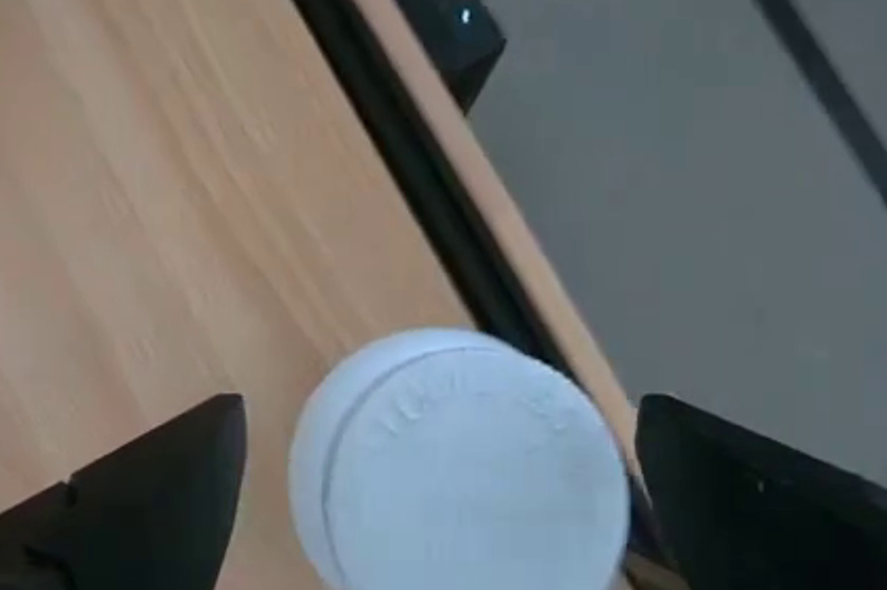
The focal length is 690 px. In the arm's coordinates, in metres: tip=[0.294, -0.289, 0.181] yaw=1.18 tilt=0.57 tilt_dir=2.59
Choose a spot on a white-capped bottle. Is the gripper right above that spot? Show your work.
White-capped bottle: at (458, 493)
Where the gripper would land: (452, 419)
Error right in the picture ≈ 0.001 m
Error up in the picture ≈ -0.011 m
Picture right, in the arm's axes = (cos(yaw), sin(yaw)) = (cos(1.18), sin(1.18)) = (0.381, 0.925)
Picture up, in the arm's axes = (-sin(yaw), cos(yaw)) = (-0.925, 0.381)
Move = error right × picture right + error up × picture up = 0.001 × (0.381, 0.925) + (-0.011) × (-0.925, 0.381) = (0.011, -0.003) m
New position = tip + move = (0.294, -0.289) + (0.011, -0.003) = (0.305, -0.292) m
Distance to move = √(0.011² + (-0.003)²) = 0.011 m
Lined up (within 0.02 m)? 0.011 < 0.02, so yes
